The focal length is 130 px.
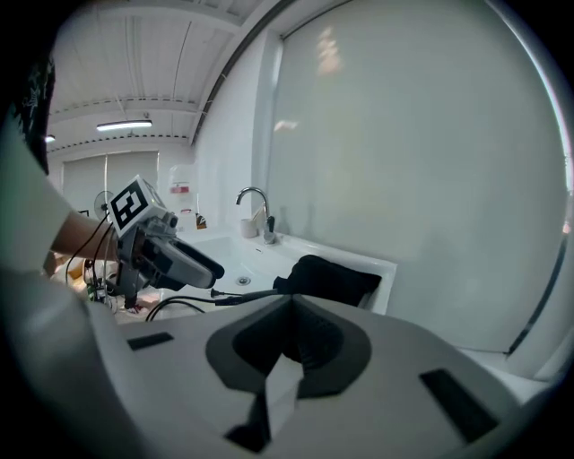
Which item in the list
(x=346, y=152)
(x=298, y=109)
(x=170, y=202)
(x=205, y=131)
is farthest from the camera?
(x=205, y=131)

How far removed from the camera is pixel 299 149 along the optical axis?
2.243 ft

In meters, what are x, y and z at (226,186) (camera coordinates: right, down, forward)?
(-0.583, -0.374, 1.139)

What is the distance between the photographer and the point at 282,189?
815mm

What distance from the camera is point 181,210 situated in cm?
112.7

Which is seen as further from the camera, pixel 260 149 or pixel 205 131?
pixel 205 131

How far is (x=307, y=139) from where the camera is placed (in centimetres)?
63.7

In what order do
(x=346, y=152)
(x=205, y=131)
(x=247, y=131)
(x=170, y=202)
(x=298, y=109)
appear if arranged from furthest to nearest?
(x=205, y=131)
(x=170, y=202)
(x=247, y=131)
(x=298, y=109)
(x=346, y=152)

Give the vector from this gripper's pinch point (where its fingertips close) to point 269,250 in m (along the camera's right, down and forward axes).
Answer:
(-0.081, 0.041, 0.449)

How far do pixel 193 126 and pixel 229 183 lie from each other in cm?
318.8

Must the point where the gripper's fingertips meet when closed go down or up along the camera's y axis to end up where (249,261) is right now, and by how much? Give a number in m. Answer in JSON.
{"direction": "down", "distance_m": 0.111}

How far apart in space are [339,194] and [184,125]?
4388 millimetres

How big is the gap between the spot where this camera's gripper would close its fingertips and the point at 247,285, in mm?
494

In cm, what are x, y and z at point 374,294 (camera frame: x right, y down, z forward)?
(20.1, 16.0, 27.6)

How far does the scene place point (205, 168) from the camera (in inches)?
71.03

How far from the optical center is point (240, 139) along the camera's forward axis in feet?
2.787

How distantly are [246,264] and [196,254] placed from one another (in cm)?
47.5

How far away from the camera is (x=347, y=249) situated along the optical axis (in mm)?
563

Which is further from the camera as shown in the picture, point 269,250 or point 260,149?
point 260,149

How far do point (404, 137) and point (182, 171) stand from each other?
1.646 m

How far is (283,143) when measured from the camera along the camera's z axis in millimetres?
761

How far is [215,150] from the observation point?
137.4 centimetres

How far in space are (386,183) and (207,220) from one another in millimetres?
2257

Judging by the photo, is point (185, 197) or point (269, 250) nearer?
point (269, 250)

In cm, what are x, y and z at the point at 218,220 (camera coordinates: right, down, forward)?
(-83.5, -8.1, 146.0)

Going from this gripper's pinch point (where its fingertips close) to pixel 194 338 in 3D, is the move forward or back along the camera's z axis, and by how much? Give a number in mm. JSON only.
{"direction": "back", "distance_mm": 65}

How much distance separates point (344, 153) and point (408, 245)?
0.439 meters
